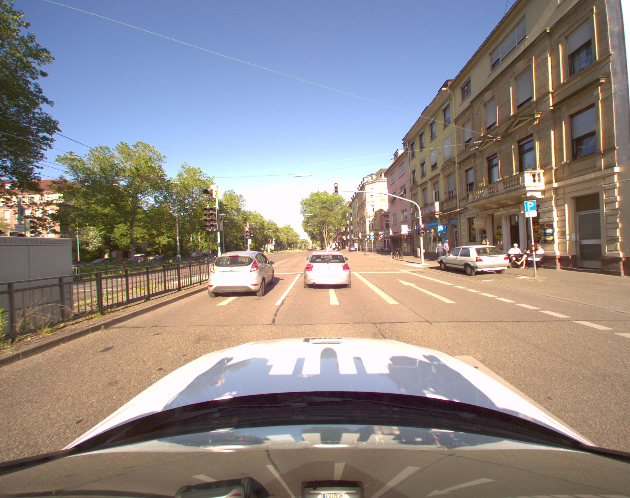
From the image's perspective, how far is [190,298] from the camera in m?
7.27

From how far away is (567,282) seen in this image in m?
8.48

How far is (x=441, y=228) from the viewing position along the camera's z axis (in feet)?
69.4

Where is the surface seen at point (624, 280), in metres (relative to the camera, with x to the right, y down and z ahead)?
(10.42, 1.12, 8.04)

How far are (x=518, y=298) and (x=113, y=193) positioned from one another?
39317 millimetres

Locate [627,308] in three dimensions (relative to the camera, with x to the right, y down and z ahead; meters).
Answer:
(7.19, 1.41, 5.50)

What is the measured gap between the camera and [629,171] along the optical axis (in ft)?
28.5

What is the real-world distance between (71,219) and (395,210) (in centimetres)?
4063

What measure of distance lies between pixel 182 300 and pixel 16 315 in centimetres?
348

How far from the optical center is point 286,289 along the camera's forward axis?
852cm

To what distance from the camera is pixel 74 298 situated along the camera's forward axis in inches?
190

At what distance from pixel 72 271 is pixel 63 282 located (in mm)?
566

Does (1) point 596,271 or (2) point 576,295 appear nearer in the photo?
(2) point 576,295

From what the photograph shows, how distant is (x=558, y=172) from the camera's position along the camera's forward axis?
11.2 meters

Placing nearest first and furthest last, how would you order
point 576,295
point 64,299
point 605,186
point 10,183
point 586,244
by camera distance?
point 64,299 → point 576,295 → point 605,186 → point 586,244 → point 10,183

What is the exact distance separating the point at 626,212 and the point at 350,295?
10941 millimetres

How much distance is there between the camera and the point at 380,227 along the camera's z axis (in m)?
52.0

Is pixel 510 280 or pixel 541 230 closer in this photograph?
pixel 510 280

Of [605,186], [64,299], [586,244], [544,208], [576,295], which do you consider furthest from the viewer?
[544,208]

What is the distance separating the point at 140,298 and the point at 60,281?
2482 mm

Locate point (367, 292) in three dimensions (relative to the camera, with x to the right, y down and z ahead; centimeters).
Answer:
(164, 150, 798)

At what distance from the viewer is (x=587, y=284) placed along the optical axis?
7969mm

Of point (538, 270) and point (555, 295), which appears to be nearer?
point (555, 295)
